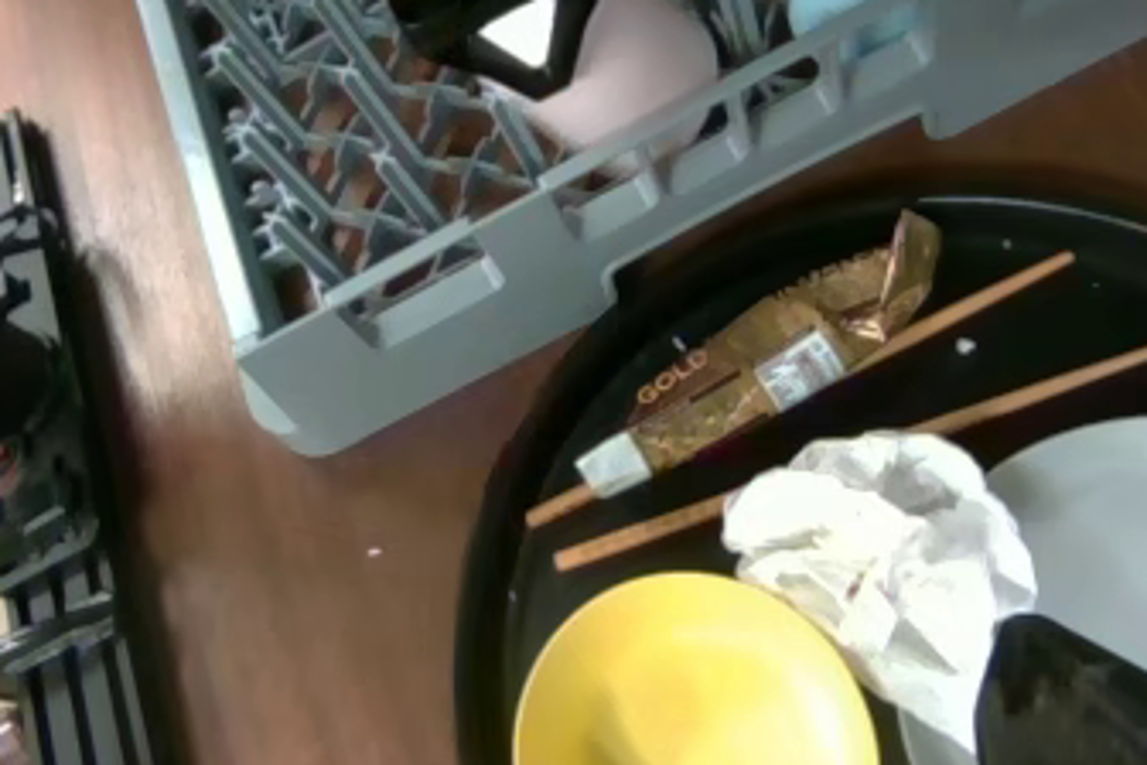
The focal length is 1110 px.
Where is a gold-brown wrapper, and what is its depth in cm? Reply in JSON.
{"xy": [851, 302], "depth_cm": 44.0}
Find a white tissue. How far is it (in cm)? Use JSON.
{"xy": [875, 537], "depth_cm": 37.0}
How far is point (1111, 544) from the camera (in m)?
0.385
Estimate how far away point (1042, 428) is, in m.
0.412
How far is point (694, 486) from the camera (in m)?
0.448
